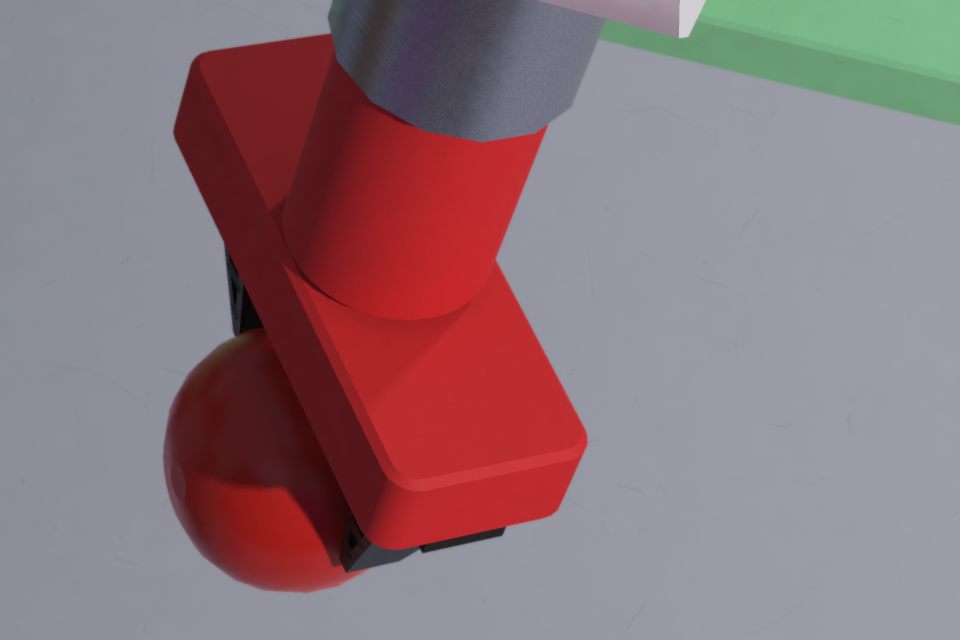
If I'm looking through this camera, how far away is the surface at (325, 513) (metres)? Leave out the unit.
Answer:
0.86
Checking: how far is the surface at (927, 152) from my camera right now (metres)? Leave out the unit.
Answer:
2.32
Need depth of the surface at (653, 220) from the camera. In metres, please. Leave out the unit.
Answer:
2.29
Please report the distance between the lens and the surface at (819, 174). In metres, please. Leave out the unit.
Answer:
2.31
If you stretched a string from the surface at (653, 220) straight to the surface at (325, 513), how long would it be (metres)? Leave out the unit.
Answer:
1.44
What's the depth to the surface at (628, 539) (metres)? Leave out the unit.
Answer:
2.17
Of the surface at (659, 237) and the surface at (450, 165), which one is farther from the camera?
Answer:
surface at (659, 237)
